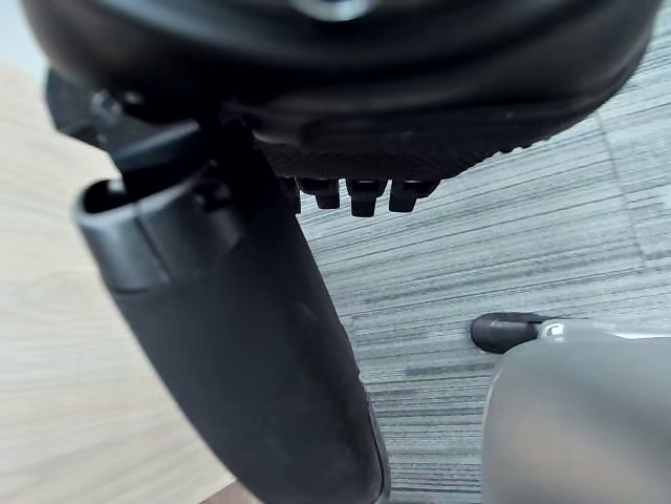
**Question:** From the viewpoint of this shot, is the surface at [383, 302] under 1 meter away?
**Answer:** Yes.

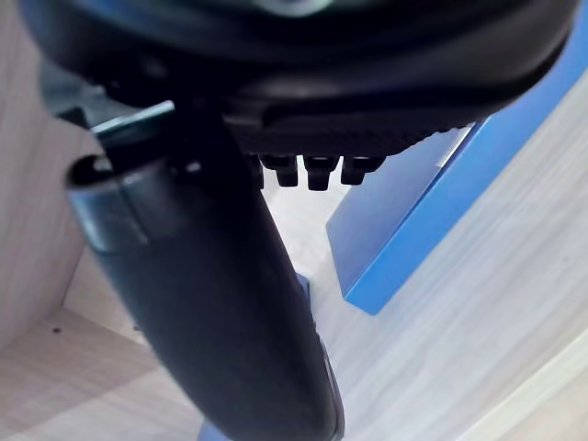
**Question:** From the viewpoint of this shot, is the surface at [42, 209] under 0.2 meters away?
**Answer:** No.

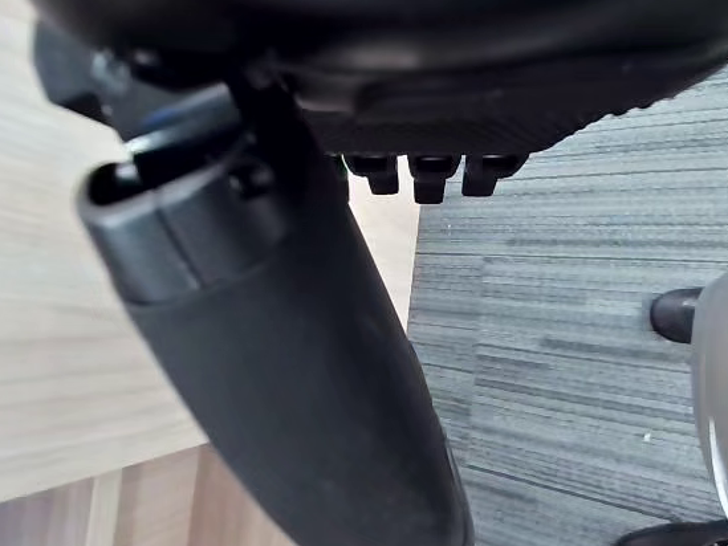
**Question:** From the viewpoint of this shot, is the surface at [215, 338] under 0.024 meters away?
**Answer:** No.

